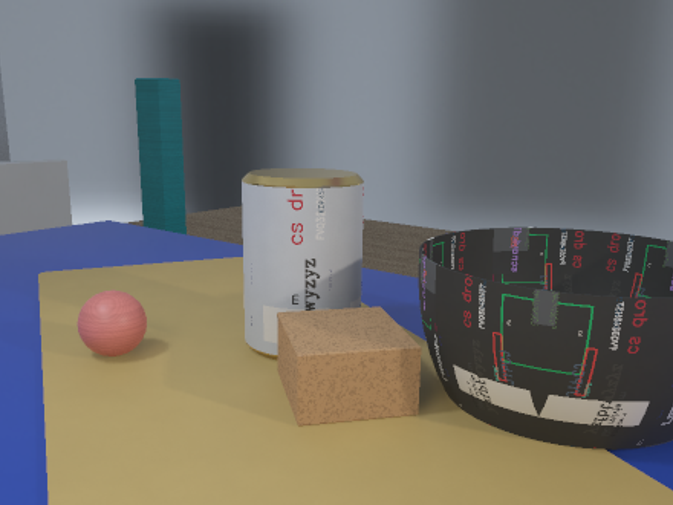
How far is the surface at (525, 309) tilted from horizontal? around 89 deg
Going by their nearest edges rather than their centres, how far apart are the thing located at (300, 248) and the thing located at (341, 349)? around 0.9 centimetres
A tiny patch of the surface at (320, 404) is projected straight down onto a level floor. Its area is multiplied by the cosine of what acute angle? around 90 deg
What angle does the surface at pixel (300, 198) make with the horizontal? around 90 deg
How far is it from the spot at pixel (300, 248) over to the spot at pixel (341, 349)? around 8.3 centimetres
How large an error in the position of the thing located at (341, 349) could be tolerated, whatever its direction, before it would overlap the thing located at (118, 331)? around 8.6 centimetres
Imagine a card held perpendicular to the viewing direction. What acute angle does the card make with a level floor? around 78 deg
